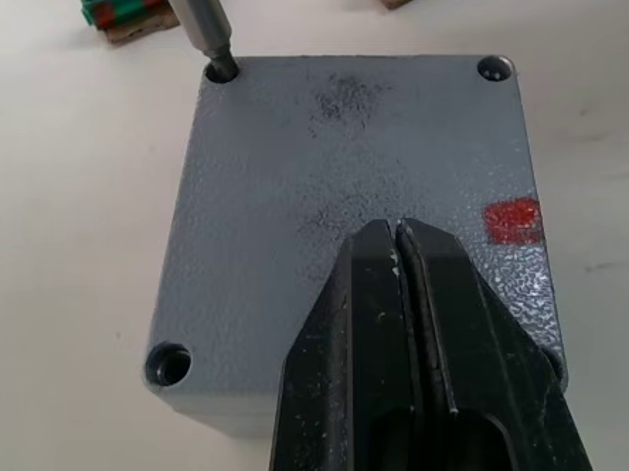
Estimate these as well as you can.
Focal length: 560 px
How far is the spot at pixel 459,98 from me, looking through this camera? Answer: ~12.0cm
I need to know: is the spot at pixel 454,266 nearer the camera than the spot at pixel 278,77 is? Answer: yes
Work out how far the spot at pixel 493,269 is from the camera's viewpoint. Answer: ~10.2cm
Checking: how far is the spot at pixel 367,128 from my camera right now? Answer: ~11.9cm
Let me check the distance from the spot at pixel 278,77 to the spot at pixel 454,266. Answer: ~7.0cm
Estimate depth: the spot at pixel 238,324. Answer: ~10.3cm
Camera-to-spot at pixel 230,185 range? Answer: ~11.5cm
